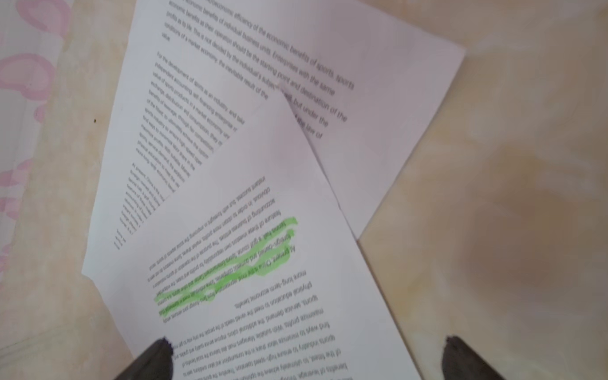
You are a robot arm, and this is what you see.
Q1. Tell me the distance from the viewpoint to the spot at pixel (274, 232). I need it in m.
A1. It's 0.162m away.

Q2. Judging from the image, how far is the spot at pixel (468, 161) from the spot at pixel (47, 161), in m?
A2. It's about 0.428m.

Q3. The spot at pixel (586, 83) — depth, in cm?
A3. Roughly 8.9cm from the viewpoint.

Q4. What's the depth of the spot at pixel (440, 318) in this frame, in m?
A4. The spot at pixel (440, 318) sits about 0.118m away.

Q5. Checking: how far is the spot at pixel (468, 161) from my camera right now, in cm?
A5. It's roughly 10.8cm from the lens.

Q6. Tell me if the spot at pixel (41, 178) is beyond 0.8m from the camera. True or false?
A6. false

